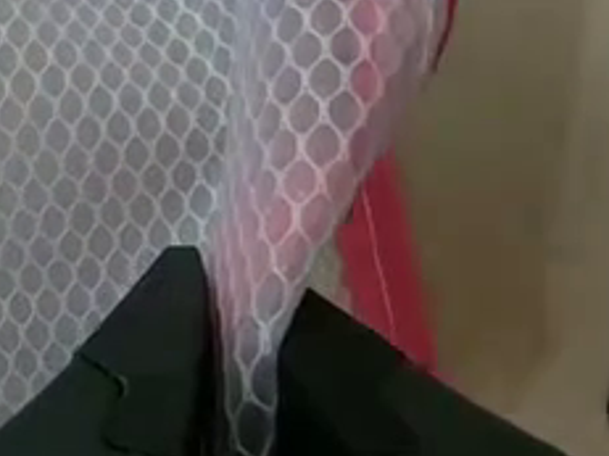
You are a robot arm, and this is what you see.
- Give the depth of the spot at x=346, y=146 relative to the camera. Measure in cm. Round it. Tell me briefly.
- 10 centimeters, roughly.
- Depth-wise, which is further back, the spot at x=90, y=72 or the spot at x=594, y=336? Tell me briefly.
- It would be the spot at x=594, y=336.
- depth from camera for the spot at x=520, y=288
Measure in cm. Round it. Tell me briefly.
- Close to 22 centimeters.
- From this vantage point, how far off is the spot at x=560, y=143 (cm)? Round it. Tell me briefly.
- Roughly 23 centimeters.
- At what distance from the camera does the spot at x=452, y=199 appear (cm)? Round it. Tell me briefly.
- About 21 centimeters from the camera.
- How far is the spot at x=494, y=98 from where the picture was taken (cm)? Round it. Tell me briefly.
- The depth is 23 centimeters.
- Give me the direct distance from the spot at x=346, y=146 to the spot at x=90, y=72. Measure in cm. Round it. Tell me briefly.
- Estimated: 7 centimeters.
